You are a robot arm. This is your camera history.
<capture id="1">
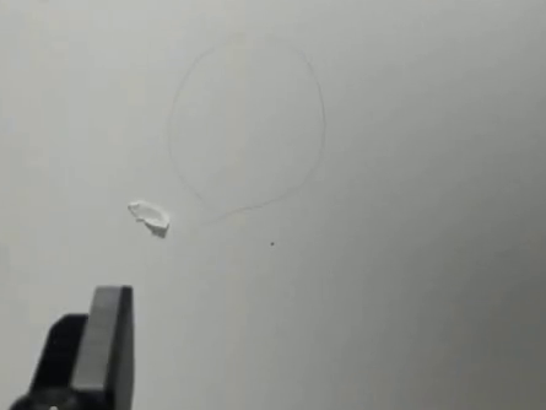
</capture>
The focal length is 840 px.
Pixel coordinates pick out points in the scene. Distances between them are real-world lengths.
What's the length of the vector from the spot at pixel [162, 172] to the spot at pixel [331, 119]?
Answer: 9.4 centimeters.
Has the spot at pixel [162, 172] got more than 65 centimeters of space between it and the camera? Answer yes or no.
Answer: No.
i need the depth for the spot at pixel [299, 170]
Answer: 43.5 centimeters.
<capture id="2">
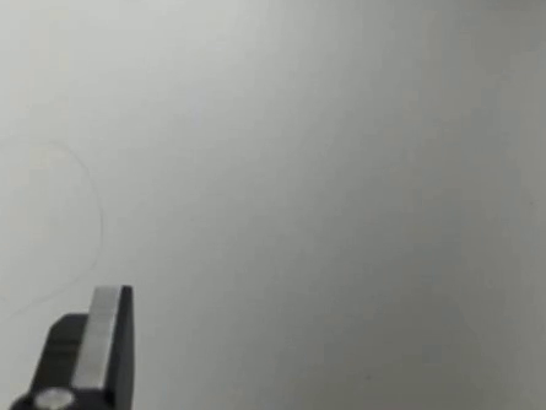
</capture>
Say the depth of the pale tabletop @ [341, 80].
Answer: 43.4 centimeters.
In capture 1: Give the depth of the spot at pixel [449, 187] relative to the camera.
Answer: 42.6 centimeters.
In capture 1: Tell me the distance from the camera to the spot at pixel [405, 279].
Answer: 44.6 centimeters.
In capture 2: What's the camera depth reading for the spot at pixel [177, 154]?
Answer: 44.0 centimeters.
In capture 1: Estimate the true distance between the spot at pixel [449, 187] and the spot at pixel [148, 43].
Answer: 16.7 centimeters.
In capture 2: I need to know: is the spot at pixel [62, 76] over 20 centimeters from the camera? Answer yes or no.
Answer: Yes.
